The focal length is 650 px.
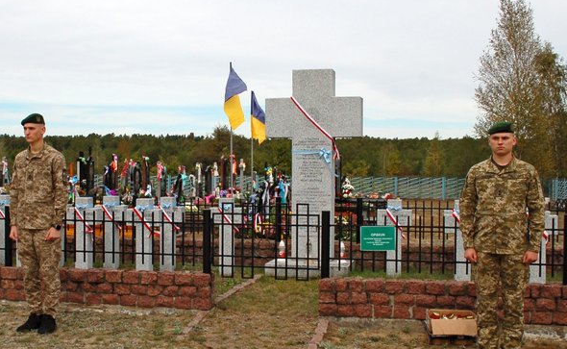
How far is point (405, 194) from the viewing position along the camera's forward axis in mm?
45095

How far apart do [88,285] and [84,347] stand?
1.65 metres

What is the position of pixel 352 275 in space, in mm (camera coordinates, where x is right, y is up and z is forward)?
(952, -1399, 8978)

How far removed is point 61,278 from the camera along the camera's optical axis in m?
7.49

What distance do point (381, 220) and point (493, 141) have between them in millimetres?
4823

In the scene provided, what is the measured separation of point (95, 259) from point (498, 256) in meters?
7.10

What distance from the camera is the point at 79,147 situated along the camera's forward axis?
6439 centimetres

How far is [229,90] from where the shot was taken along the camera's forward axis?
48.6 feet

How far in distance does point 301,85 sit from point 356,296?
4.31m

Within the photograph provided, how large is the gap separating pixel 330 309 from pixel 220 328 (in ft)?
3.81

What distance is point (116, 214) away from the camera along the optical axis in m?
10.6

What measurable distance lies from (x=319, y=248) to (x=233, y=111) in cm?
715

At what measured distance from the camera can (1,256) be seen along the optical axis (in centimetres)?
1021

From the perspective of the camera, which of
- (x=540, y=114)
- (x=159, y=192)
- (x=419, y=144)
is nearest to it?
(x=159, y=192)

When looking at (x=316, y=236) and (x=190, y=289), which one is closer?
(x=190, y=289)

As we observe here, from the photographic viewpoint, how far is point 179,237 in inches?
463

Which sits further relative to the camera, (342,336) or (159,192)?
(159,192)

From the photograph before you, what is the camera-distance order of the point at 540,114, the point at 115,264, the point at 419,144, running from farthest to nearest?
the point at 419,144, the point at 540,114, the point at 115,264

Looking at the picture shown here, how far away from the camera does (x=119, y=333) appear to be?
248 inches

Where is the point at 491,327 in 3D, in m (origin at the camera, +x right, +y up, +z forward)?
(1.71, -1.25, 5.32)

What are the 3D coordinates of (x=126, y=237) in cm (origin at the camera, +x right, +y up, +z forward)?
(-298, -120, 1224)

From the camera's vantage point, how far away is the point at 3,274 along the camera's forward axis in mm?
7549
